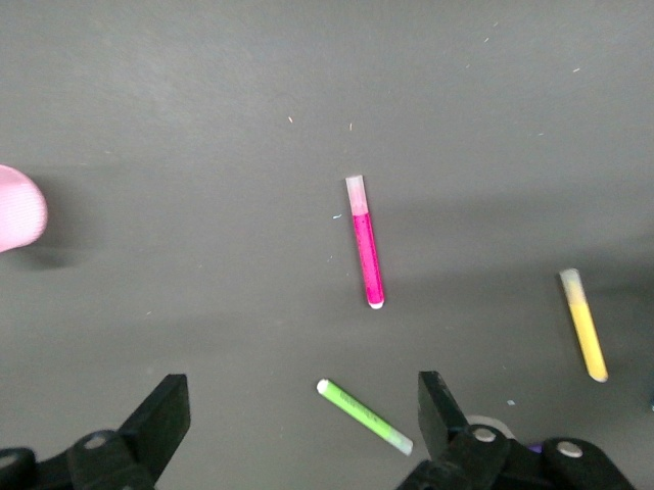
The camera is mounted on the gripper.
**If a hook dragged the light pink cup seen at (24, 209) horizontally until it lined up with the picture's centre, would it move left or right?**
right

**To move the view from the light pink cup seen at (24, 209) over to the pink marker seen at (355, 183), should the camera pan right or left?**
right

